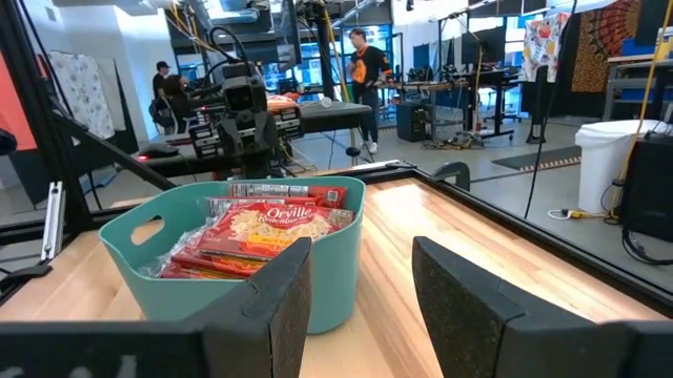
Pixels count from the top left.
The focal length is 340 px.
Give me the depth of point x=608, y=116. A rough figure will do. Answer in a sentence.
The camera sees point x=608, y=116 at a depth of 14 ft.
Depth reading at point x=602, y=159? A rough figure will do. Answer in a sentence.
Point x=602, y=159 sits 7 ft from the camera.
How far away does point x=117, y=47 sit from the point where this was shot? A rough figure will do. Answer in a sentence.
The camera is separated from point x=117, y=47 by 16 ft.
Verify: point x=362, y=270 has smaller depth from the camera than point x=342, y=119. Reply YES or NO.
YES
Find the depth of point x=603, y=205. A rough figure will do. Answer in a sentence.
The distance from the camera to point x=603, y=205 is 7 ft.
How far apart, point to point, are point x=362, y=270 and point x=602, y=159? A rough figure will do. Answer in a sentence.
In the real scene, point x=362, y=270 and point x=602, y=159 are separated by 8 ft, point to point.
